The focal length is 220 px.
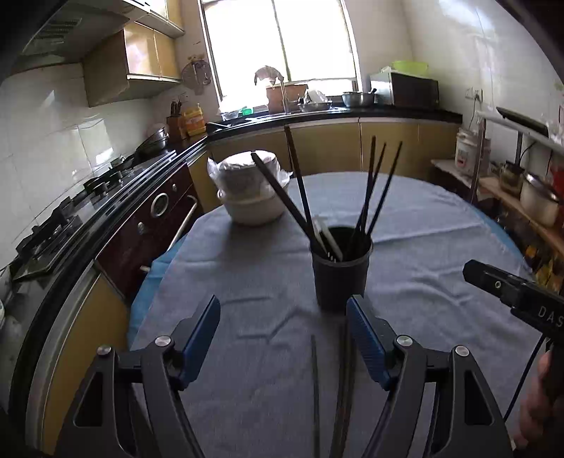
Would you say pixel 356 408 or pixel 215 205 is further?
pixel 215 205

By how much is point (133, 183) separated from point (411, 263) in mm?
711

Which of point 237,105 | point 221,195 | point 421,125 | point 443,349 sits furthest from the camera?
point 237,105

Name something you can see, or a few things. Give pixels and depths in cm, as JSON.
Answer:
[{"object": "holder", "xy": [340, 275], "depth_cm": 24.8}, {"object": "loose chopsticks", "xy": [343, 388], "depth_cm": 20.8}]

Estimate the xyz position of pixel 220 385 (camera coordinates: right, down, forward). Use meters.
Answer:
(-0.080, 0.188, 0.230)

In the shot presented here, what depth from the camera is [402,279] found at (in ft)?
1.039

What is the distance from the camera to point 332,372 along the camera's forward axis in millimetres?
227

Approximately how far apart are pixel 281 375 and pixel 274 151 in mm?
1098

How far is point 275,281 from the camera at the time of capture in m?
0.368

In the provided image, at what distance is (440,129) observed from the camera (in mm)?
994

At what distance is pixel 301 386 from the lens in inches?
8.64

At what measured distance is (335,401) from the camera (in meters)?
0.197

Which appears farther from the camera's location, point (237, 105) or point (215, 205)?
point (237, 105)

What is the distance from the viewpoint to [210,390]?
22.6 cm

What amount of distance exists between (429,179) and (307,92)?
3.226ft

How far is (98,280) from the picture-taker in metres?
0.297

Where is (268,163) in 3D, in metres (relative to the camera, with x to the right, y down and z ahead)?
(-0.029, -0.170, 0.447)

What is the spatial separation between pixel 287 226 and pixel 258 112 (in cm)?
137.0
